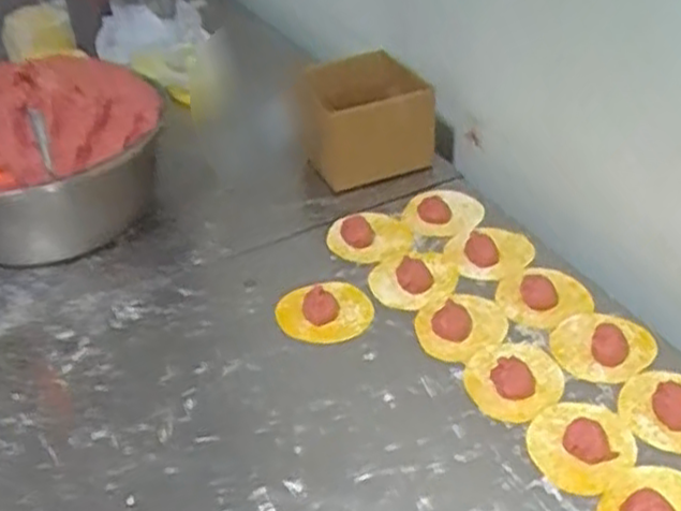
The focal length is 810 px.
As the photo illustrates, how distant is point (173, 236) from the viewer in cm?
89.1

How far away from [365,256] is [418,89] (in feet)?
0.635

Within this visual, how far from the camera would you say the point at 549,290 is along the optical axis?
0.759 metres

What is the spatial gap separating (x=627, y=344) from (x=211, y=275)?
0.400m

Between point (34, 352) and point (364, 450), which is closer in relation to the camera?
point (364, 450)

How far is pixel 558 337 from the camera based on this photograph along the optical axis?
71.6 centimetres

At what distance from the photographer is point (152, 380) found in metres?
0.706

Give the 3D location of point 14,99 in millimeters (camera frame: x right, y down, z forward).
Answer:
(-326, -156, 824)

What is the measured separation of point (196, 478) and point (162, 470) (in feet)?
0.094

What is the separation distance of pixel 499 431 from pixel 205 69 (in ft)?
2.530

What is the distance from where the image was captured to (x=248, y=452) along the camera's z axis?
64.8 centimetres

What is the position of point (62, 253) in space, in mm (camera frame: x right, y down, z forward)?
(-297, -2, 880)

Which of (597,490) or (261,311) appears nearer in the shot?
(597,490)

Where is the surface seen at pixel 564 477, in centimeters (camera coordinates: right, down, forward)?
(16.8, 16.6, 60.5)

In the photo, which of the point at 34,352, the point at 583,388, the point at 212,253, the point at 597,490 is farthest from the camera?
the point at 212,253

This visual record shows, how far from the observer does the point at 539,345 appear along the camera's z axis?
2.342 ft

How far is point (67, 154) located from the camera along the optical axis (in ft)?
2.552

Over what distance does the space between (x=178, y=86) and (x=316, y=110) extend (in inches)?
9.99

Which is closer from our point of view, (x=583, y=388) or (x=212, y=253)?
(x=583, y=388)

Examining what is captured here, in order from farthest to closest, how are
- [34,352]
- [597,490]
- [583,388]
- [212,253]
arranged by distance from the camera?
[212,253] → [34,352] → [583,388] → [597,490]

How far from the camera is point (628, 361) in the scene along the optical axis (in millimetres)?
686

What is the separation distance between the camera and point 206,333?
746mm

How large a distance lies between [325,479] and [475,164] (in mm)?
453
